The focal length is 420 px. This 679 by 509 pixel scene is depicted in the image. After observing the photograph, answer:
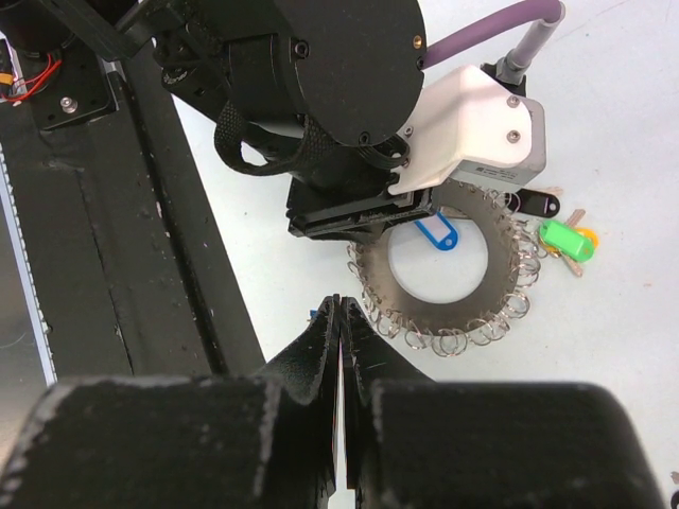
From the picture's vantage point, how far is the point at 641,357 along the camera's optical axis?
332mm

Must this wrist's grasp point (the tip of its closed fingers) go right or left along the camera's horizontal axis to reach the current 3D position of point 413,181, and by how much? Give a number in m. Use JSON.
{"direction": "right", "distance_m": 0.036}

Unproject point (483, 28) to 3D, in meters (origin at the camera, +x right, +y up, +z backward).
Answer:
(0.061, 0.101, -0.181)

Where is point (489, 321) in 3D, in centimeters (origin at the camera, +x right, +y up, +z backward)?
(11.8, -5.3, -33.7)

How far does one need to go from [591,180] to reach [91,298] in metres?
0.439

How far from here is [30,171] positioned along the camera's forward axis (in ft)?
1.191

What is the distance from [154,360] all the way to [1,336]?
129mm

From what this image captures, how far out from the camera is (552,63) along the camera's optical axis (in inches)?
15.32

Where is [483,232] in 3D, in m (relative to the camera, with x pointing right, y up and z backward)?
(0.118, 0.021, -0.352)

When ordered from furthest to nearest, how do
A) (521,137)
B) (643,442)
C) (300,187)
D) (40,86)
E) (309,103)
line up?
(40,86) > (643,442) > (300,187) > (521,137) > (309,103)

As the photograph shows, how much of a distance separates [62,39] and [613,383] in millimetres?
566

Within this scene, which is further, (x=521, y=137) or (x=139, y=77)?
(x=139, y=77)

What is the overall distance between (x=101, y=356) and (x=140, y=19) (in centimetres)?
26.8

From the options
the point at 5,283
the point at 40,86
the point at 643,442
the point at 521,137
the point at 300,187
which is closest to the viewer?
the point at 521,137

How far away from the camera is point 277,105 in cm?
16.1

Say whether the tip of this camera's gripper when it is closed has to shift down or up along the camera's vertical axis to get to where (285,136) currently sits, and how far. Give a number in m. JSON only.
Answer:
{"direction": "up", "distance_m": 0.075}

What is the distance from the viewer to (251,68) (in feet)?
0.515

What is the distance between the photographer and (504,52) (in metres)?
0.393

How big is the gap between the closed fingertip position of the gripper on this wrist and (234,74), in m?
0.099

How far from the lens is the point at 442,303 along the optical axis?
0.340 metres

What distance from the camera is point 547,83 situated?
0.384 m

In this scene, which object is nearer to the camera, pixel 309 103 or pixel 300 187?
pixel 309 103

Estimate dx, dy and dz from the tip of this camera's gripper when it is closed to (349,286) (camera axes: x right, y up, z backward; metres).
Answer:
(0.005, -0.008, -0.196)

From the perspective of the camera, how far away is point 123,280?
0.344 metres

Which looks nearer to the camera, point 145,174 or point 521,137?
point 521,137

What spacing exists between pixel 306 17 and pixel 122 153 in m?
0.302

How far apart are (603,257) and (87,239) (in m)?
0.439
